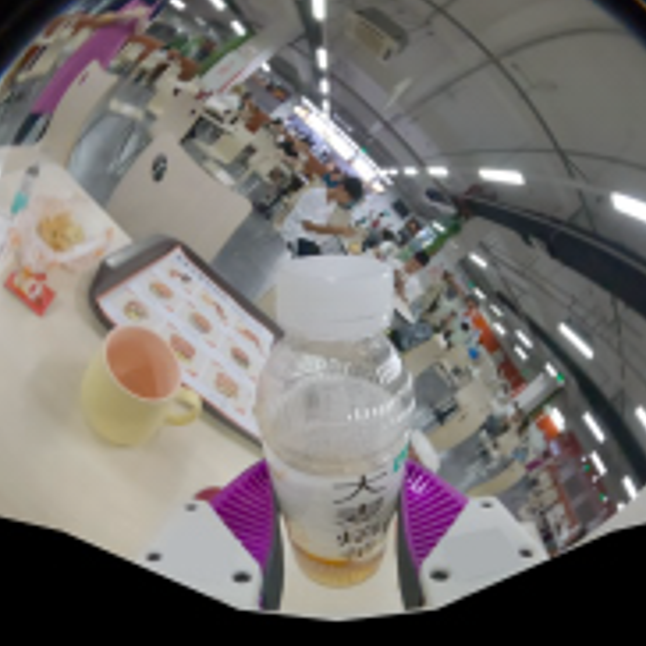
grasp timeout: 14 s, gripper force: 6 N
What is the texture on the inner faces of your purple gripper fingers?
Parallel ridges
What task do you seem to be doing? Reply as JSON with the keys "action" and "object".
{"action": "gripping", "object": "plastic bottle"}
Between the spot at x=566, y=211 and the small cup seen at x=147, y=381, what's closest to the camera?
the small cup seen at x=147, y=381
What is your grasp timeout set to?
The grasp timeout is set to 14 s.
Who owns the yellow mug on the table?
I can't tell from the photo who owns the mug.
